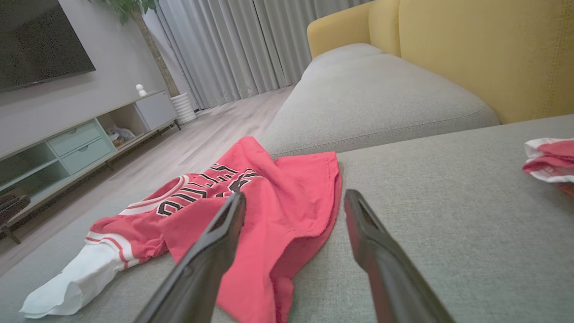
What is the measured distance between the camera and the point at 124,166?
2.264 meters

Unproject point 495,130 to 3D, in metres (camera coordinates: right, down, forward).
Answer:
(0.277, -0.041, 0.315)

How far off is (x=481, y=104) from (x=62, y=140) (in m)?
2.409

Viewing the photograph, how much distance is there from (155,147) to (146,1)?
5.540 feet

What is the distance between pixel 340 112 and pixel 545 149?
446 millimetres

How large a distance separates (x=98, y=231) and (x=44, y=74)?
247.8 cm

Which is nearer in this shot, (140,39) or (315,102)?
(315,102)

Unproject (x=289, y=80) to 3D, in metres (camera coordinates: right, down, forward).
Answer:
(0.037, -1.142, 3.566)

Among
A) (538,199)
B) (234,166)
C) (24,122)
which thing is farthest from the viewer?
(24,122)

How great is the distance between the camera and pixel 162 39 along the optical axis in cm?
346.2

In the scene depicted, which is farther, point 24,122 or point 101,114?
point 101,114

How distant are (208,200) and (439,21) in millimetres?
885

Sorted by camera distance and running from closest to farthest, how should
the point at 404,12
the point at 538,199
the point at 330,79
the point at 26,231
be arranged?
the point at 538,199 < the point at 330,79 < the point at 404,12 < the point at 26,231

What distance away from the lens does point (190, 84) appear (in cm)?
379.0

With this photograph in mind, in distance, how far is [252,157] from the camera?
0.412 m

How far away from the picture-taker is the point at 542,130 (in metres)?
0.287

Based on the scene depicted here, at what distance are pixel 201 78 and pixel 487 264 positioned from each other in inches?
159.48

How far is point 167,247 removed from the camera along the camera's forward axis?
0.273 meters

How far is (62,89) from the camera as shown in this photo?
213.3 centimetres

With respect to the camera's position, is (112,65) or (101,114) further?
(112,65)

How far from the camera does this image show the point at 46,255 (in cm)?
38.2

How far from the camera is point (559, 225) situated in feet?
0.535

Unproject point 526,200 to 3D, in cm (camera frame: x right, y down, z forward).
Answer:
(20.1, 3.2, 19.3)
